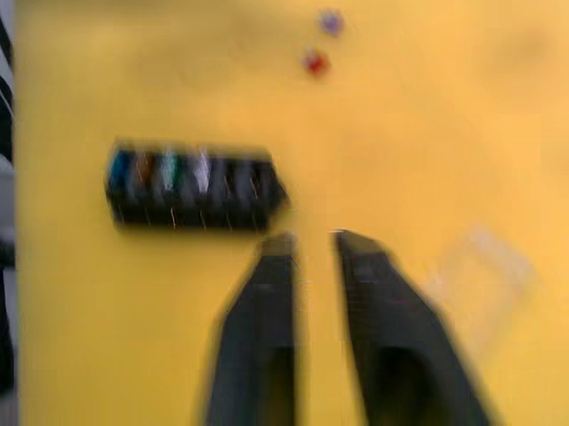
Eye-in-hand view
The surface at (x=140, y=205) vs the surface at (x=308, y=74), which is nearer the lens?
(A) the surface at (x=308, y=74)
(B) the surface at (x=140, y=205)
B
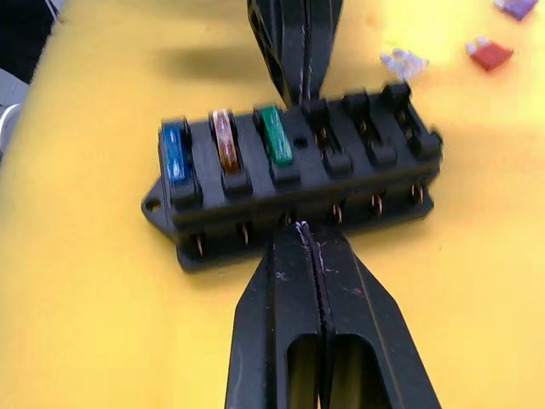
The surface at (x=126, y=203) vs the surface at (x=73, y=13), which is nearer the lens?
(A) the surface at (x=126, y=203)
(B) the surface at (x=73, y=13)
A
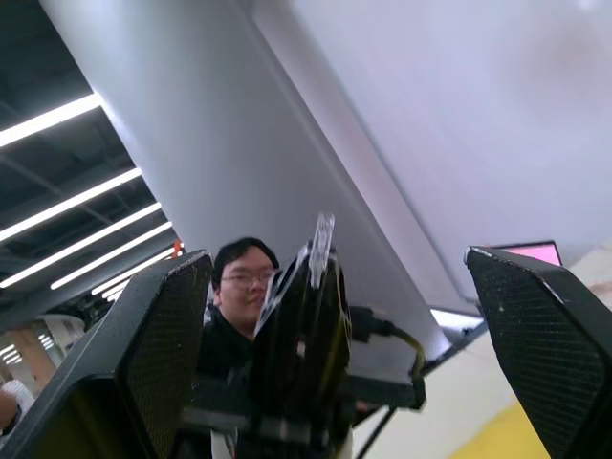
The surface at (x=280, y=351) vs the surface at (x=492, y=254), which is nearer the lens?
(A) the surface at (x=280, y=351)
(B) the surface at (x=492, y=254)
B
